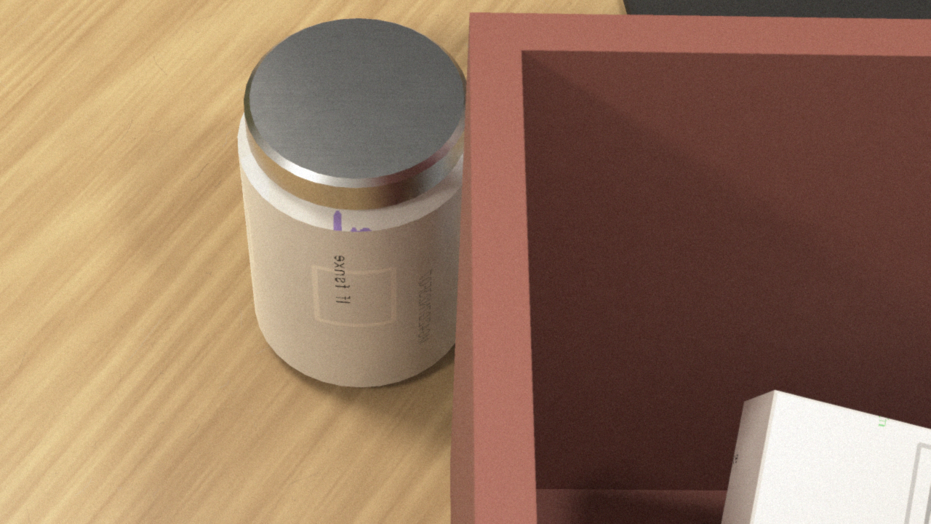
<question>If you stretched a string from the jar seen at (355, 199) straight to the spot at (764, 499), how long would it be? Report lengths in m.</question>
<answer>approximately 0.159 meters</answer>
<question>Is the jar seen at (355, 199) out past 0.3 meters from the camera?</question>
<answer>yes</answer>
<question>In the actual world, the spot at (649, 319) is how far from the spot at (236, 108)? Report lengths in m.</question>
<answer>approximately 0.247 meters</answer>
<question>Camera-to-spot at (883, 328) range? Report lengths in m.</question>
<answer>approximately 0.563 meters</answer>
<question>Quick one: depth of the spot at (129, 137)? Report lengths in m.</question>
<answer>approximately 0.732 meters</answer>
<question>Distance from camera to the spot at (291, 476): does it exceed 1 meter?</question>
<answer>no</answer>
